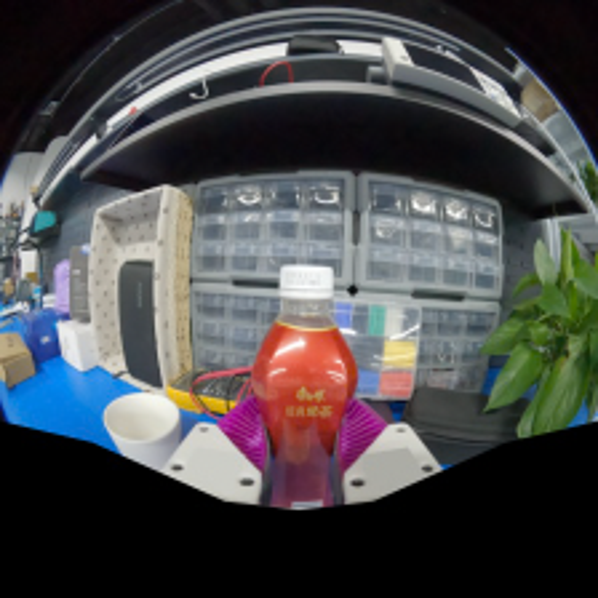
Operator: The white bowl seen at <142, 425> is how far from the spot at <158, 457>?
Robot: 2.5 inches
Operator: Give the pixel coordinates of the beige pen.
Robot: can't see any beige pen
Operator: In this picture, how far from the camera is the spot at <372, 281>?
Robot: 13.2 inches
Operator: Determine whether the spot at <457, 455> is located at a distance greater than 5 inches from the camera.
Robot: yes
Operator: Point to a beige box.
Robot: <140, 281>
